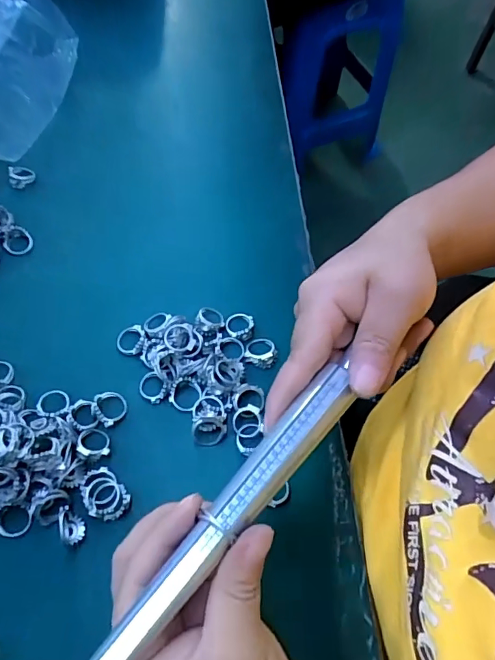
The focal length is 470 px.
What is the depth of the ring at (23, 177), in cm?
42.5
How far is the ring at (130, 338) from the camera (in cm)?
35.2
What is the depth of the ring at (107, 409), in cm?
32.5
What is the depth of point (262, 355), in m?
0.342
